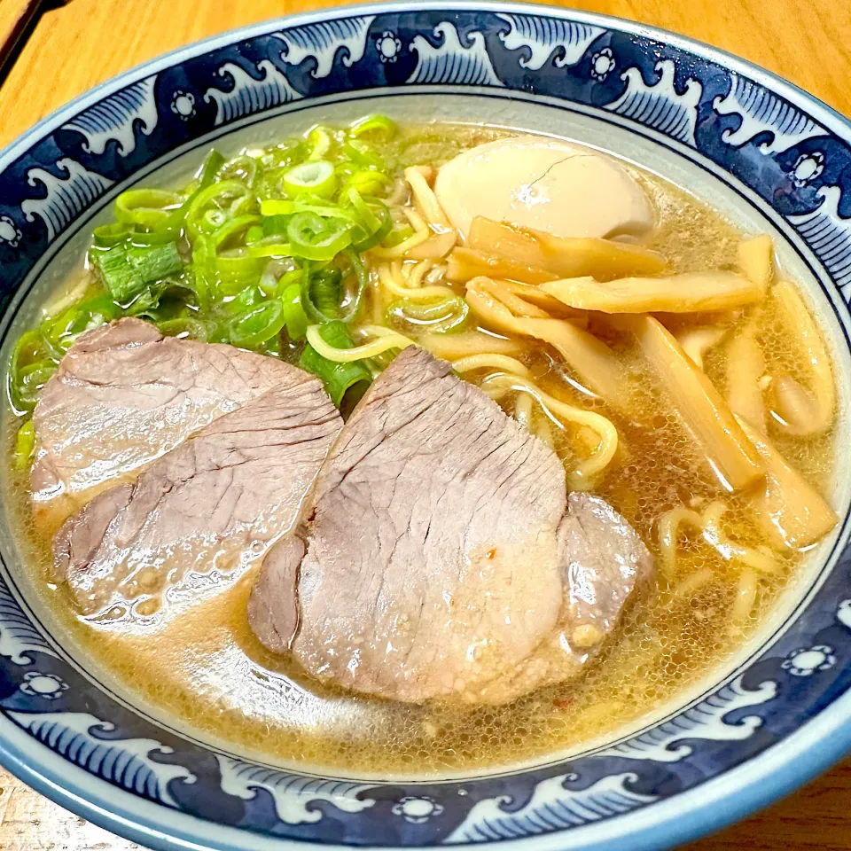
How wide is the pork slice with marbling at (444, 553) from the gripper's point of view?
7.5 centimetres.
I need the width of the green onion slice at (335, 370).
1.1 centimetres.
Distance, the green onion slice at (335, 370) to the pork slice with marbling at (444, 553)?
5.5 centimetres.
